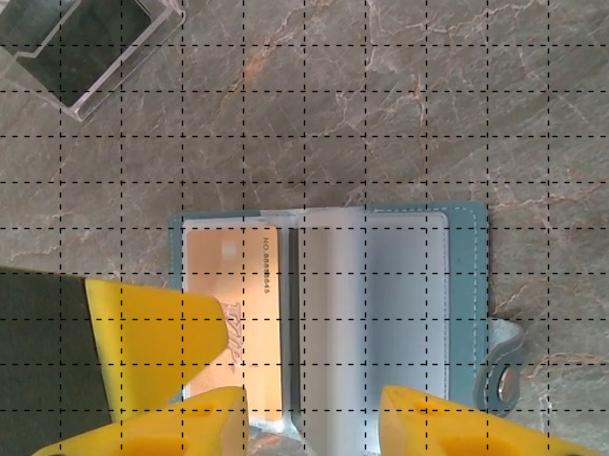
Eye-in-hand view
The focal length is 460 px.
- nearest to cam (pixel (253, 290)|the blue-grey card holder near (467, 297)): the blue-grey card holder near (467, 297)
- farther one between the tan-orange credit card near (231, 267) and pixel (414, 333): the tan-orange credit card near (231, 267)
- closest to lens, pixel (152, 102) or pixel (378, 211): pixel (378, 211)
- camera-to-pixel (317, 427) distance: 7.5 inches
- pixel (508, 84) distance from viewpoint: 6.3 inches
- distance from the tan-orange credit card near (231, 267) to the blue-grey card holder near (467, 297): 4.2 inches
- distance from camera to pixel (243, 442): 3.5 inches
